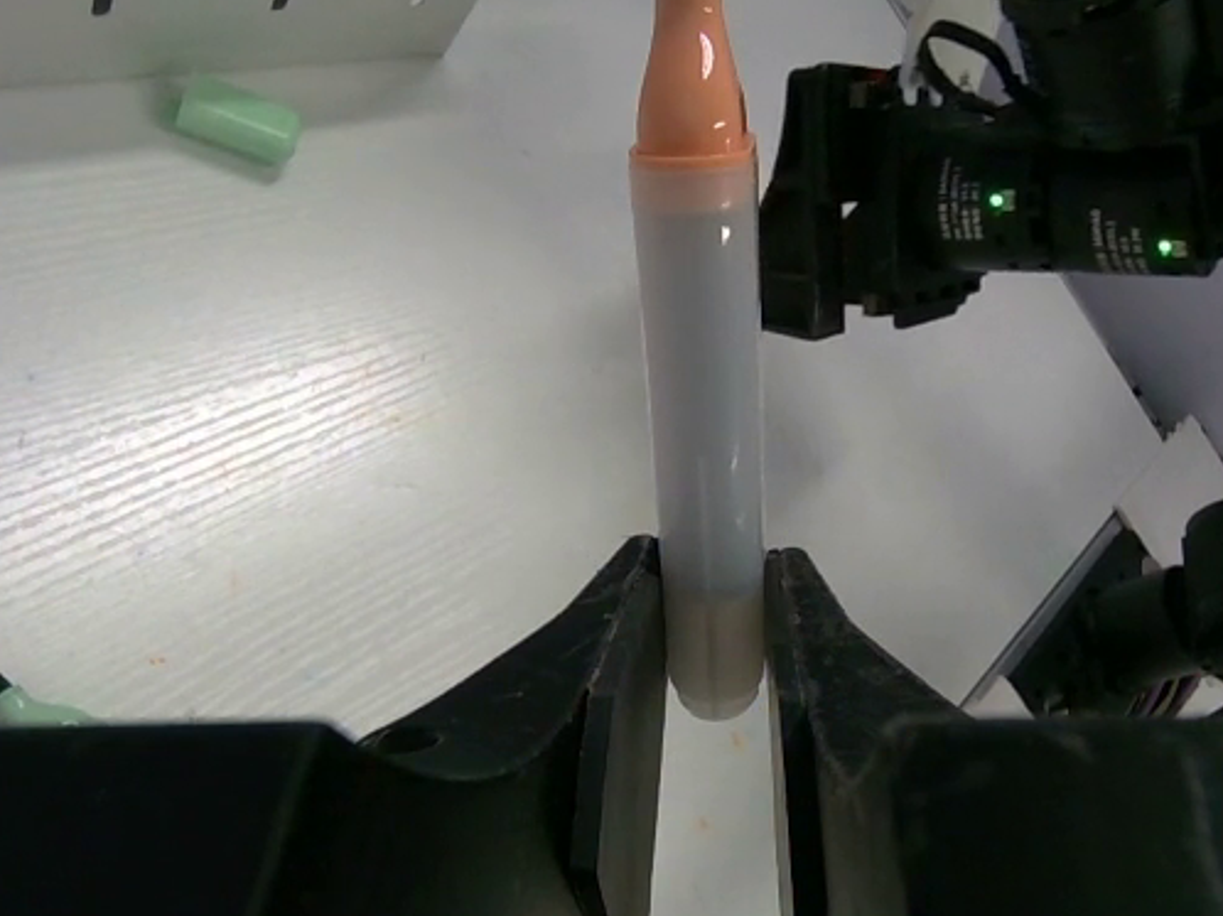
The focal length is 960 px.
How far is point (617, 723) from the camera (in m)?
0.079
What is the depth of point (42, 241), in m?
0.311
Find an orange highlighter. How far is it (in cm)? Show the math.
Pixel: (691, 160)
Edges: (641, 308), (756, 306)
Size in pixels = sqrt((756 - 641)^2 + (308 - 306)^2) = 115 px
Real size ≈ 1.3 cm
Distance = focal length * real size / size in pixels = 960 * 1.3 / 115 = 10.9 cm
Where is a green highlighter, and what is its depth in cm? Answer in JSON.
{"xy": [227, 116], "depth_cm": 35.0}
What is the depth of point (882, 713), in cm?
8.1
